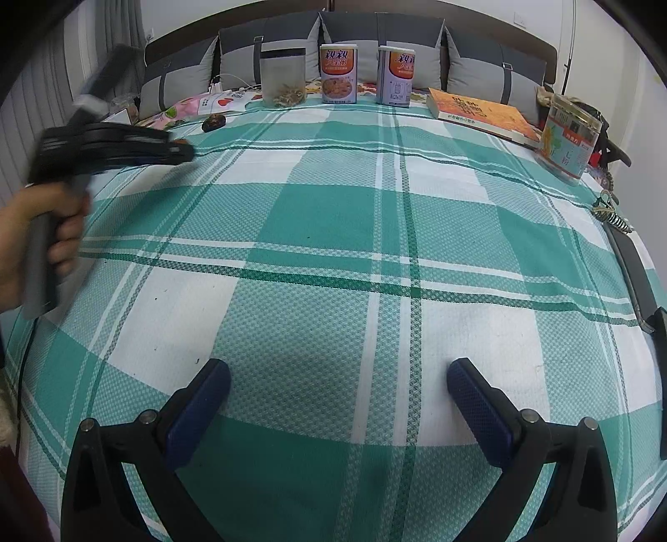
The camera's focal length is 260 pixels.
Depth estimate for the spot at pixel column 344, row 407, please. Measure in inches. 4 inches.
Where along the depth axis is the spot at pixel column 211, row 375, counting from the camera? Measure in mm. 92 millimeters.
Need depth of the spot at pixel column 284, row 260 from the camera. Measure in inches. 6 inches.
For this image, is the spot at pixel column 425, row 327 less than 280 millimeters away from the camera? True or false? True.
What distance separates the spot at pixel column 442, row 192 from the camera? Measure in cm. 19 centimeters.
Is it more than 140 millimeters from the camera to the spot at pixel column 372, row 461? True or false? False.
